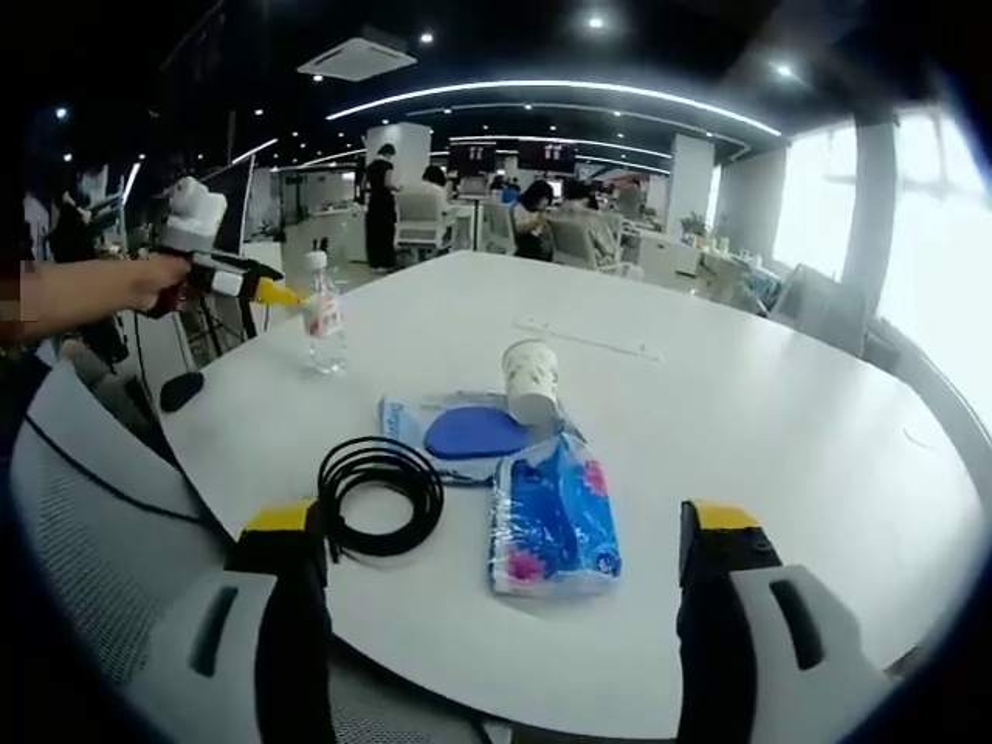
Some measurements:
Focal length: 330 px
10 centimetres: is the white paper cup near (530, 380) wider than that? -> No
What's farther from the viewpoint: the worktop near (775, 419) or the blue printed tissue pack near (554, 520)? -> The worktop sits farther back.
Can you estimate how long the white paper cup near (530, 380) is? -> That's around 10.1 centimetres.
